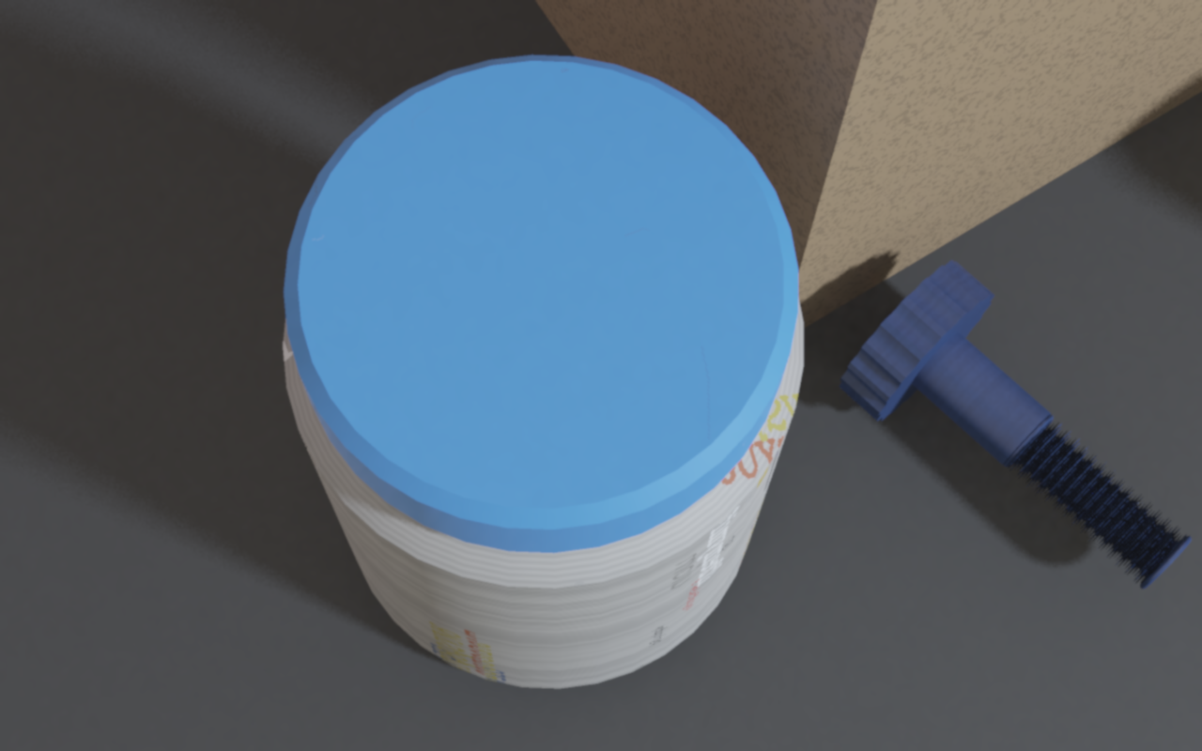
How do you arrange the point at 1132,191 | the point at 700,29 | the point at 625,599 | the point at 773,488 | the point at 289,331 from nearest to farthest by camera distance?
the point at 289,331
the point at 625,599
the point at 700,29
the point at 773,488
the point at 1132,191

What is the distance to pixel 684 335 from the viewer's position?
0.223 metres

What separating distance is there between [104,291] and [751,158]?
14.3 cm

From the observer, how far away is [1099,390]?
0.322 m

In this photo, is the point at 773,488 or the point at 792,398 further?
the point at 773,488

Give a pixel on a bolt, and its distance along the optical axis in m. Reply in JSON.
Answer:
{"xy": [999, 414], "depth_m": 0.299}

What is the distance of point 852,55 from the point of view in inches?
9.16

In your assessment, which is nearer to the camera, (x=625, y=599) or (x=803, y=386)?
(x=625, y=599)

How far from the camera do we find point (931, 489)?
315 mm

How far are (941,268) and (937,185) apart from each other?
1.4 cm

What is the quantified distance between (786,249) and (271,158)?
138mm

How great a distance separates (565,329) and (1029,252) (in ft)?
0.449

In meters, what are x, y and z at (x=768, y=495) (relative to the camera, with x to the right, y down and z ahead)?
(0.029, 0.021, 0.315)

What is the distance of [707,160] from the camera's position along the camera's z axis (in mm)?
231

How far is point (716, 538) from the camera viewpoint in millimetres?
243

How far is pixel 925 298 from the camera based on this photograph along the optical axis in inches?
11.71

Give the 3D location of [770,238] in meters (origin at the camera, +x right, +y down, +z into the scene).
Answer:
(0.021, -0.017, 0.227)

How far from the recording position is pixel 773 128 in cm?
27.1
